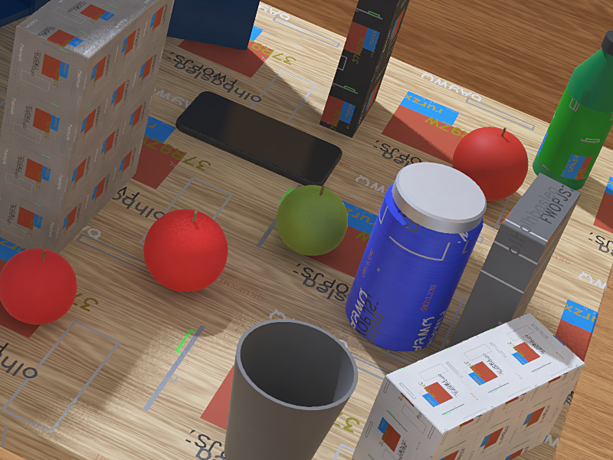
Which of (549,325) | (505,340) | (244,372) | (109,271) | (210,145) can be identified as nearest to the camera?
(244,372)

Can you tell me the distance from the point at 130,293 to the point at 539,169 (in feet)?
1.648

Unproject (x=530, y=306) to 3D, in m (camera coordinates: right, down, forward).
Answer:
(0.208, 0.071, 1.295)

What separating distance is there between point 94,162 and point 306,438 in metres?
0.319

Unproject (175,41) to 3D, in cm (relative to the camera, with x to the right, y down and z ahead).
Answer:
(-13.9, -20.1, 149.1)

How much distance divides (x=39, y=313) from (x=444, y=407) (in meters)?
0.321

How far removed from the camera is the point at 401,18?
1423mm

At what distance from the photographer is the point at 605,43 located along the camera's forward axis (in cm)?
137.7

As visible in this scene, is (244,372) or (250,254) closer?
(244,372)

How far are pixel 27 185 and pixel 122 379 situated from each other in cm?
18.1

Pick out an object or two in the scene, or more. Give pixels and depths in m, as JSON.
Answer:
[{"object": "cup", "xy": [289, 377], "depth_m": 1.066}, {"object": "box", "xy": [473, 398], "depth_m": 1.039}]

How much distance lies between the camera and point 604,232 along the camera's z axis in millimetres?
1419

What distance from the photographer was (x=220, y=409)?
1096mm

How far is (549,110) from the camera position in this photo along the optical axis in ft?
6.239

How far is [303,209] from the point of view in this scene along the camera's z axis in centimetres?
123.2

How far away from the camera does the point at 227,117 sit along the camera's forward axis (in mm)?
1392

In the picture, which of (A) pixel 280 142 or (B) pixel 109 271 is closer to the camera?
(B) pixel 109 271

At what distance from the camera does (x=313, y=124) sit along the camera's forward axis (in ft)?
4.710
